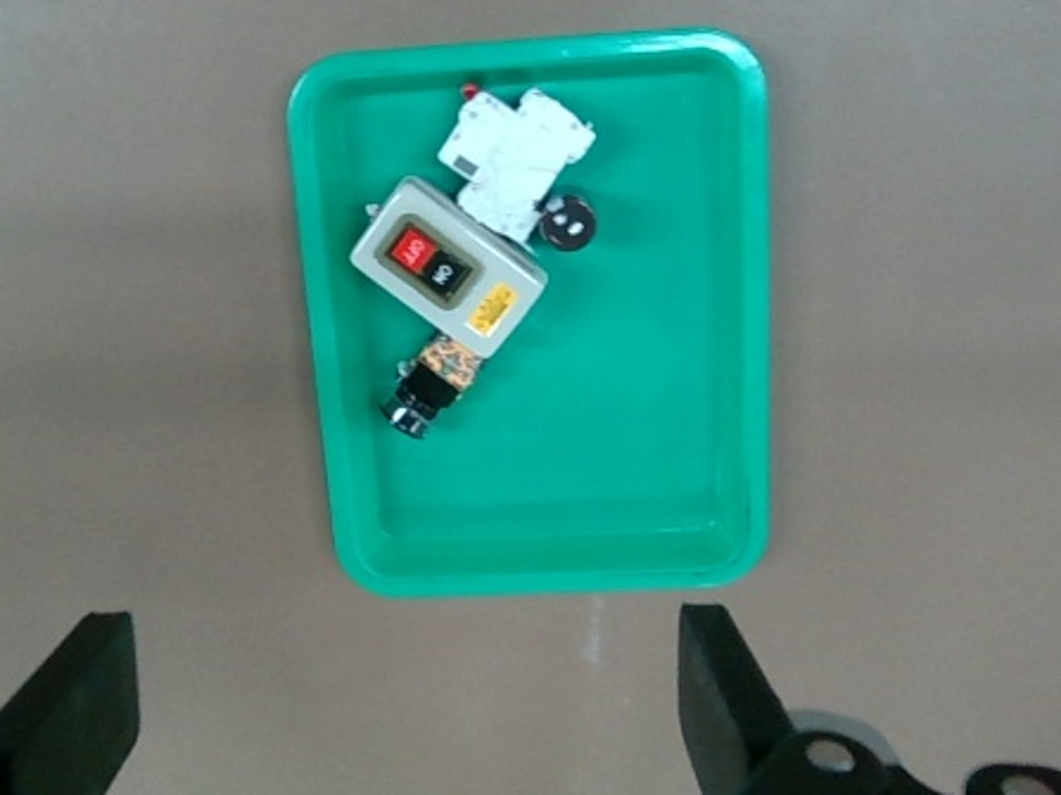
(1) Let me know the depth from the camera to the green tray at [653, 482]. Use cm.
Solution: 57.5
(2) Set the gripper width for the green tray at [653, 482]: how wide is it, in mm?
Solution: 264
